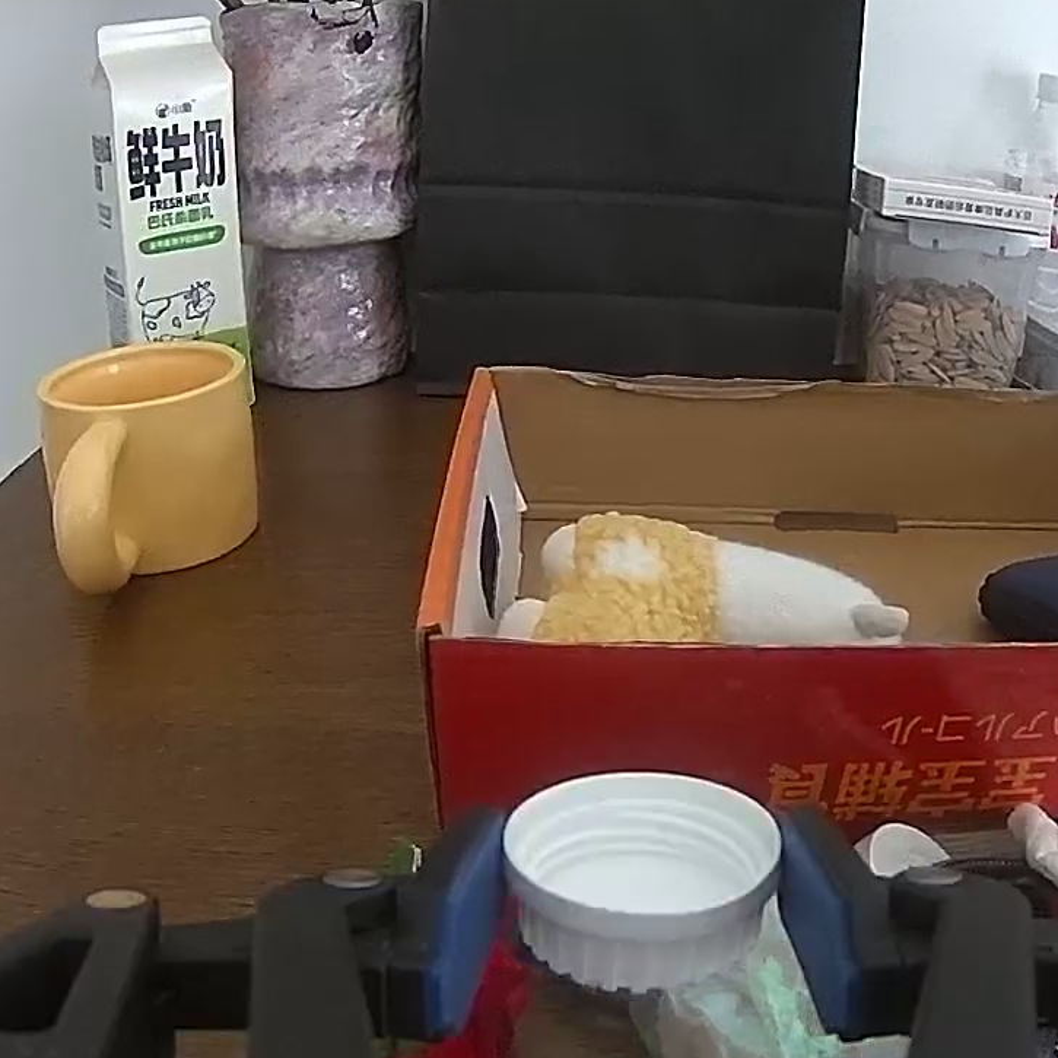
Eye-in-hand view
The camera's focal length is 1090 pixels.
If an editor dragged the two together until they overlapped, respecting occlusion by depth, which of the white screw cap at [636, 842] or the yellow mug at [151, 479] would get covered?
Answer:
the yellow mug
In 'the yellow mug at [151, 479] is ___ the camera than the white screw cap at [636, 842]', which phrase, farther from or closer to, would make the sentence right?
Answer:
farther from
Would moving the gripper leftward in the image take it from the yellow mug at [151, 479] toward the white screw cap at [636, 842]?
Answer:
no
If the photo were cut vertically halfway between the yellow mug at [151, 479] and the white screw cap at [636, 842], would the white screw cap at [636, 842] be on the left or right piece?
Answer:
right
